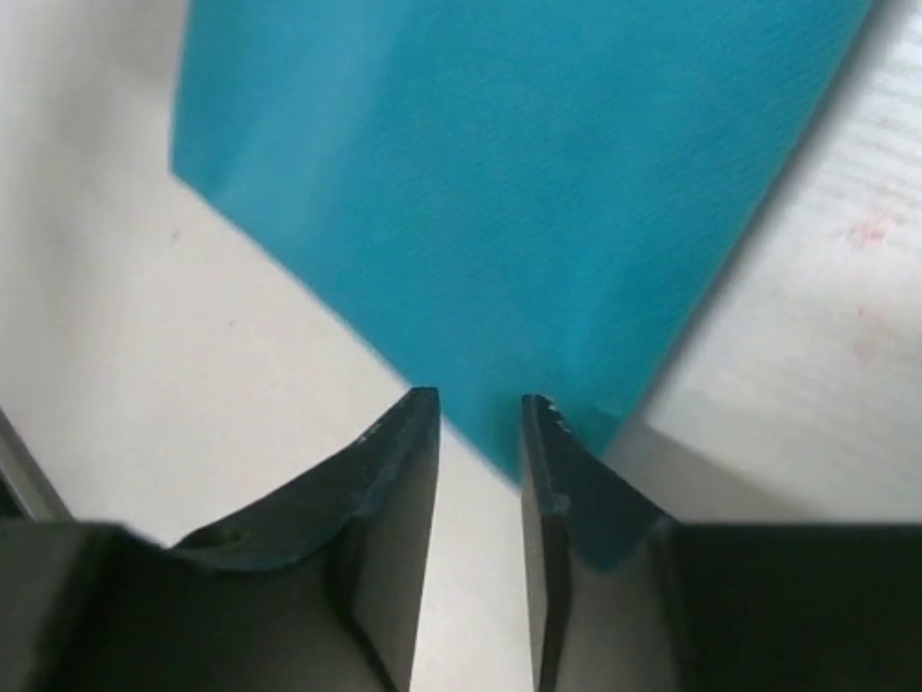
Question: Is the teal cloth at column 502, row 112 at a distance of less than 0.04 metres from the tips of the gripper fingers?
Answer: no

